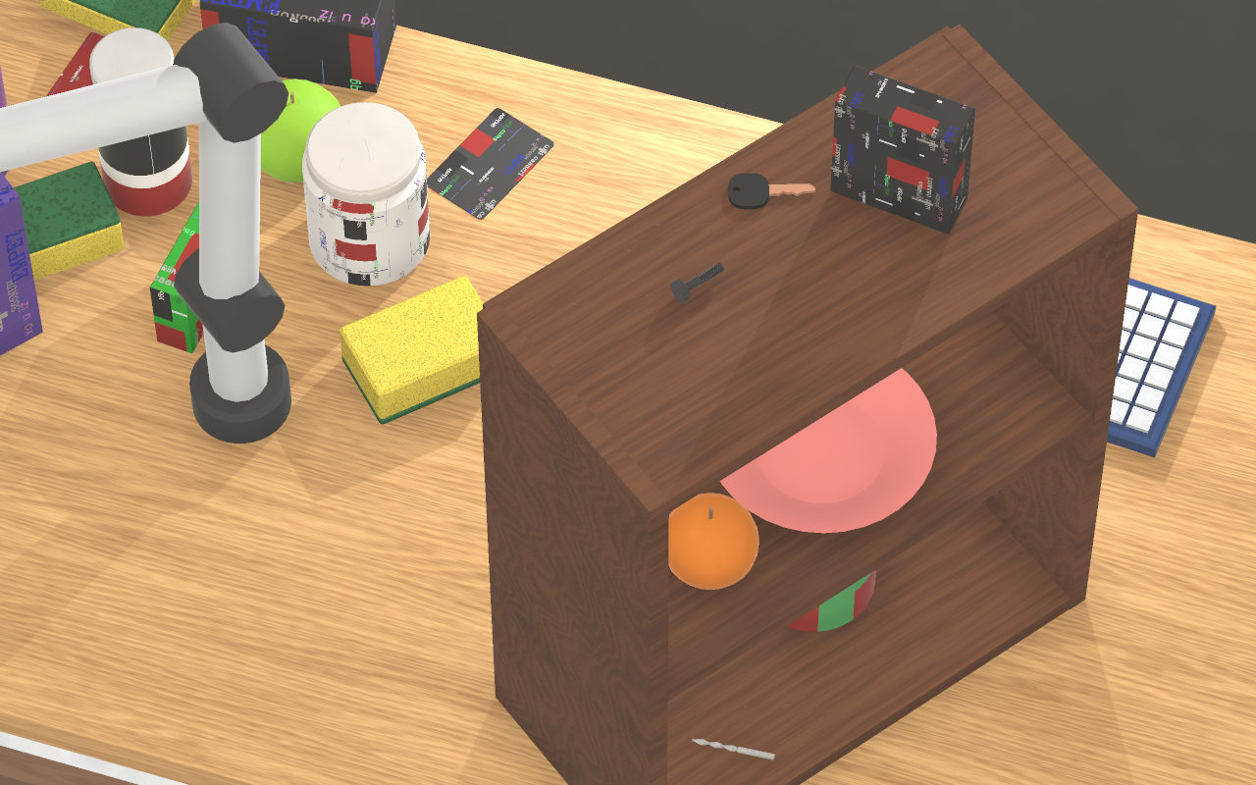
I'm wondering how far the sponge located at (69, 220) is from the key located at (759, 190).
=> 0.69 m
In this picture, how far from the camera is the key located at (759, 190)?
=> 3.14 m
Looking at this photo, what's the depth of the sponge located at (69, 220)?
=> 3.64 m
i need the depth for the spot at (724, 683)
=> 3.46 m
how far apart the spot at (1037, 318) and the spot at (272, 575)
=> 0.58 m
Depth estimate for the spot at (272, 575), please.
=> 3.53 m
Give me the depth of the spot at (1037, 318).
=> 3.31 m
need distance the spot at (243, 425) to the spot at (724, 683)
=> 0.38 m
